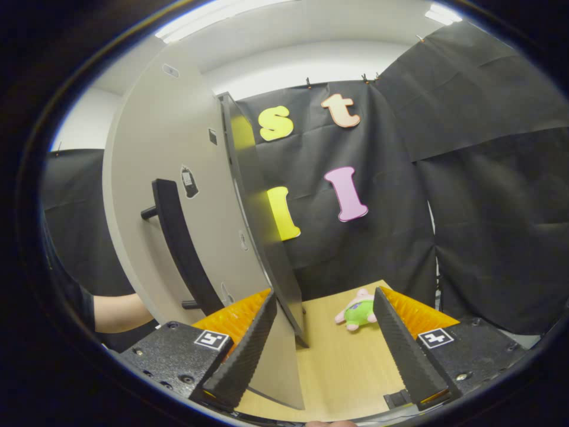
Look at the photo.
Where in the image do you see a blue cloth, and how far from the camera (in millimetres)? not found
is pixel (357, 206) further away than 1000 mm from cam no
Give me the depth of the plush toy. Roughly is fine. 430 mm
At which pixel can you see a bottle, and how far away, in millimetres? not in this picture
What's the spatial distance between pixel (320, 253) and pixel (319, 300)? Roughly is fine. 226 mm
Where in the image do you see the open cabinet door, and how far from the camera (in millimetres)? (172, 196), 122 mm
